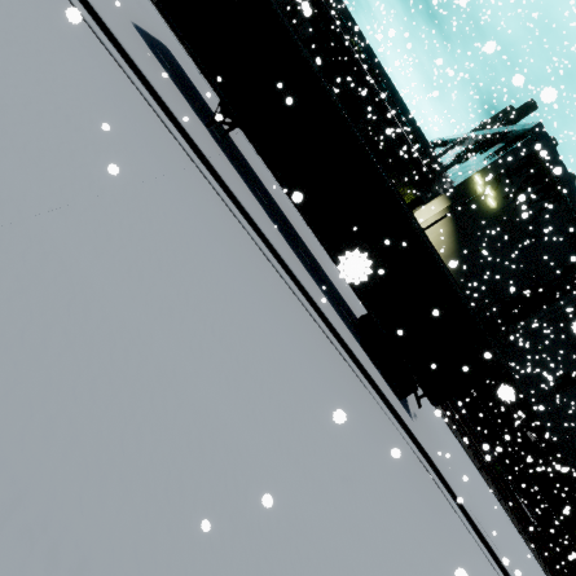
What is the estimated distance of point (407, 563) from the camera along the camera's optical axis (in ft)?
25.6

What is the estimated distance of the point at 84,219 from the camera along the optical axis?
17.2ft

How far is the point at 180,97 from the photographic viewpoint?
1196 cm

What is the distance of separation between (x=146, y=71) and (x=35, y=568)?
34.9 ft

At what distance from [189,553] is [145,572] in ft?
1.76

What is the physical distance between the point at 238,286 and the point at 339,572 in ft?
16.4

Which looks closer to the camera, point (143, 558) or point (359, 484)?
point (143, 558)

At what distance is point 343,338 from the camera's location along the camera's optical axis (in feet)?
40.6

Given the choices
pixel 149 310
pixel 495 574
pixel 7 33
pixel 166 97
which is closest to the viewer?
pixel 149 310

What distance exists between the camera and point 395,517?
339 inches

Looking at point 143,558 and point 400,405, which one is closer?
point 143,558

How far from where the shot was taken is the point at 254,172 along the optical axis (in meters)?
15.2

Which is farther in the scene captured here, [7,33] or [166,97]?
[166,97]

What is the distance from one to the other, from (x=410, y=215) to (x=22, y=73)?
10080mm

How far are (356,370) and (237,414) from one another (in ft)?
23.8

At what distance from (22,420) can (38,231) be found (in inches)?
83.4

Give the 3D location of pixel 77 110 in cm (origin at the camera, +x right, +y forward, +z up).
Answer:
(-339, 668, 287)

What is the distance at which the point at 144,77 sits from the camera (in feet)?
33.2

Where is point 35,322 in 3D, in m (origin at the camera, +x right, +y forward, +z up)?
(-2.24, 3.74, -0.30)

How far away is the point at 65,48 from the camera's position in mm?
7647

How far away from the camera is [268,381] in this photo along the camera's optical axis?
280 inches

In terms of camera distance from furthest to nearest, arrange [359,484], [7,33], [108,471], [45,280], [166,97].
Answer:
[166,97], [359,484], [7,33], [45,280], [108,471]

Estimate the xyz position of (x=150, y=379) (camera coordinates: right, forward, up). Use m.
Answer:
(-1.50, 4.61, -1.00)
